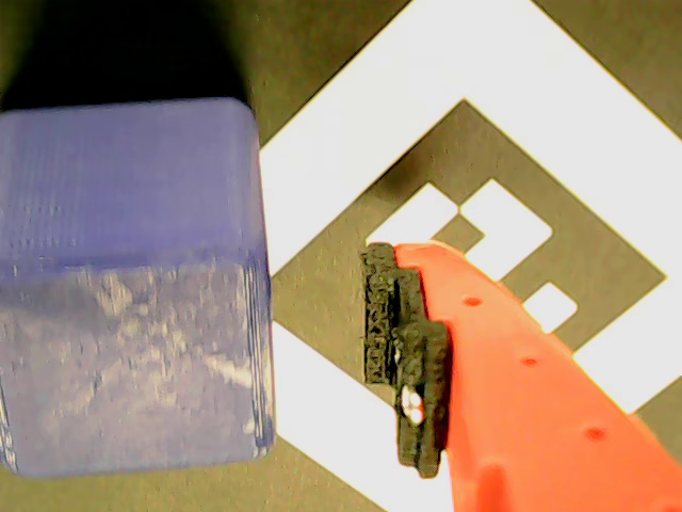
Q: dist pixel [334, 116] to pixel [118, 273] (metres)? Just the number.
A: 0.037
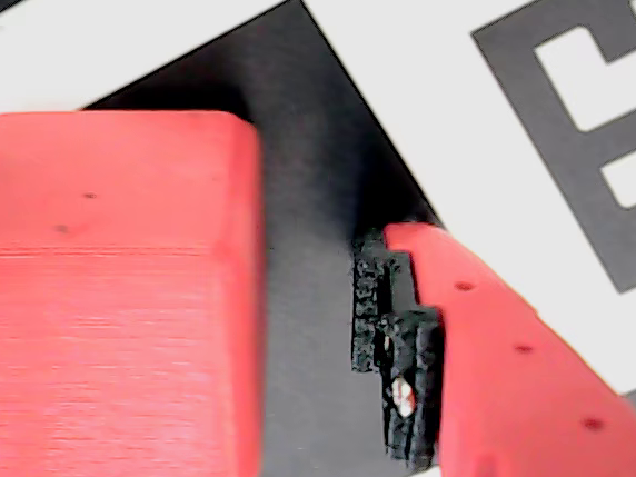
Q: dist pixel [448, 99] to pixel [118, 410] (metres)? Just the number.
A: 0.053
